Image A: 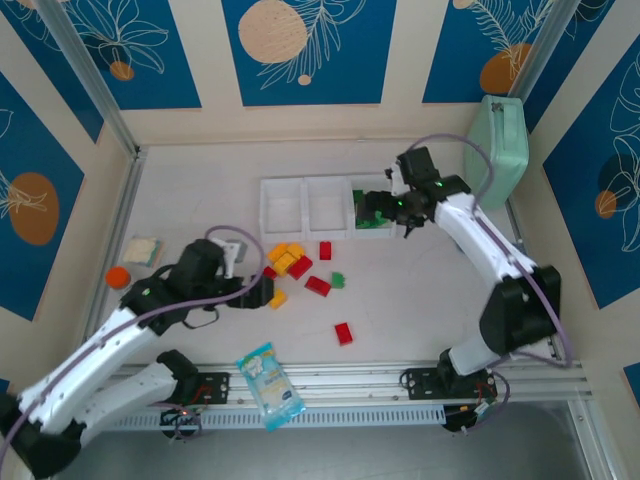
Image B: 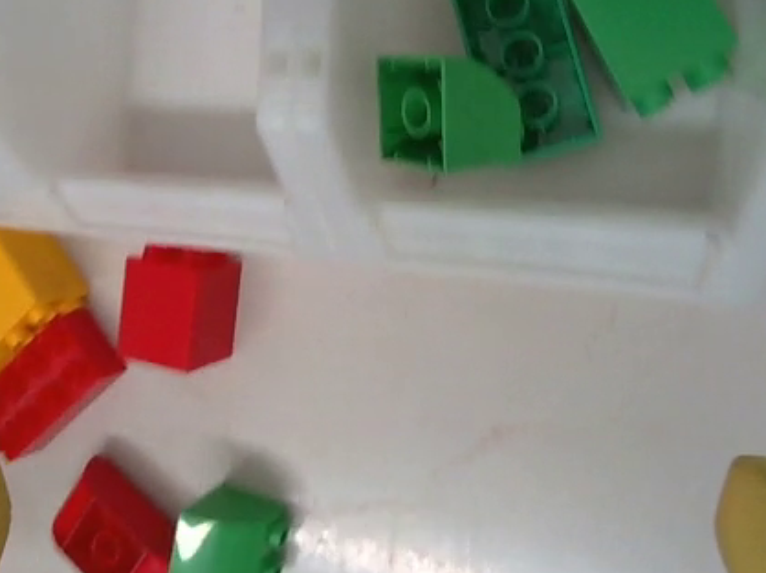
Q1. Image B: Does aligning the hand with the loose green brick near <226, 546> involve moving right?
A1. No

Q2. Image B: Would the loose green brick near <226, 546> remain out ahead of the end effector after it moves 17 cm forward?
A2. No

